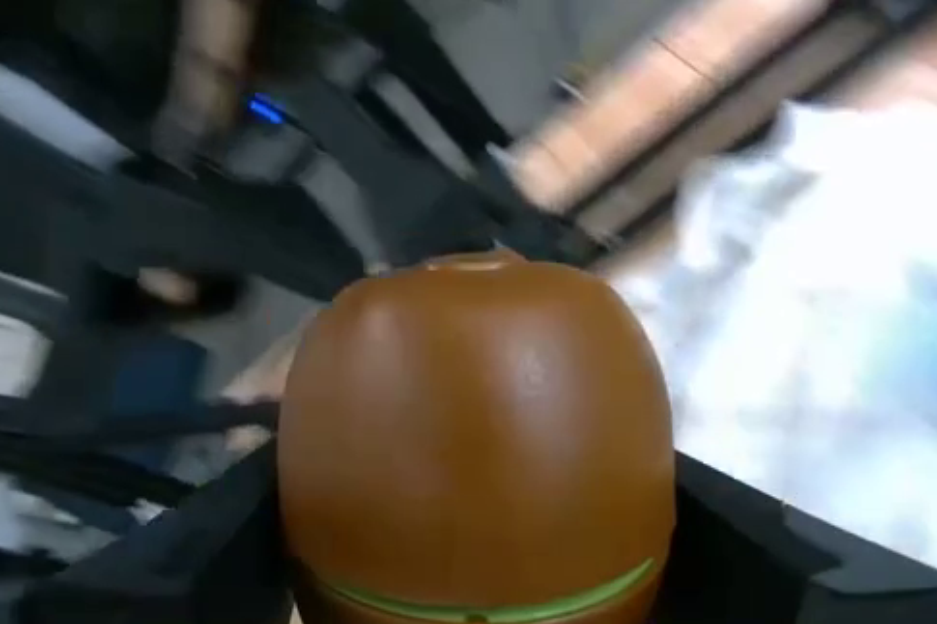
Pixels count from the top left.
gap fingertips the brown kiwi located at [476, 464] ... 4.7 centimetres
